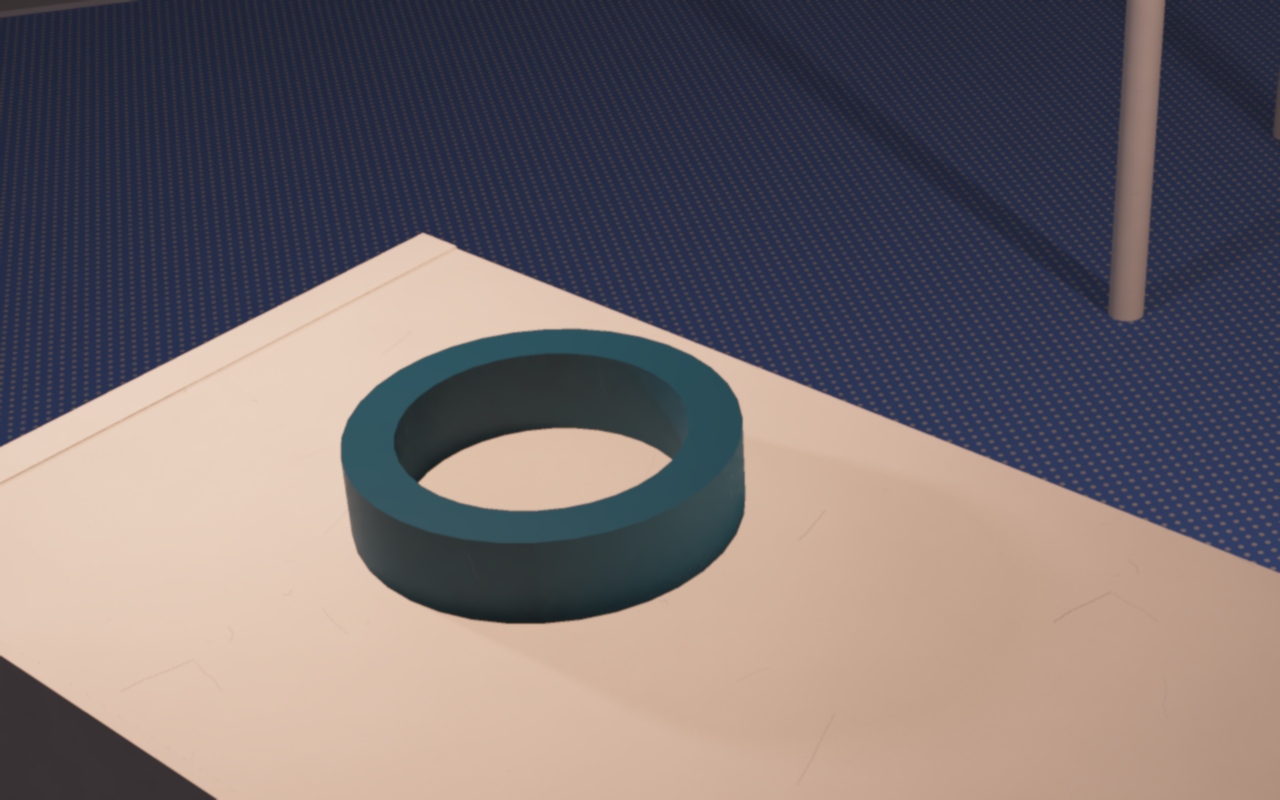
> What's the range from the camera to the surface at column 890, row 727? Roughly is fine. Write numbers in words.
Fifty-one centimetres
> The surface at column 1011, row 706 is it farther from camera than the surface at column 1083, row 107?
No
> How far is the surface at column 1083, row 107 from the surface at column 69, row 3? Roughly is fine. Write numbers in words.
One hundred fourteen centimetres
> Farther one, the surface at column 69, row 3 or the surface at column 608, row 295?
The surface at column 69, row 3
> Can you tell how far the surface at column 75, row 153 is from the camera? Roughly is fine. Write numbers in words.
Two hundred twenty centimetres
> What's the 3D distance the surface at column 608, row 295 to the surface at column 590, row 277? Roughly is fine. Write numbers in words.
Four centimetres
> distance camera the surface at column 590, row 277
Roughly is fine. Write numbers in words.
One hundred ninety-two centimetres
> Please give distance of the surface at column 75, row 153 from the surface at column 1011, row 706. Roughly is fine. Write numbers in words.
One hundred eighty-three centimetres
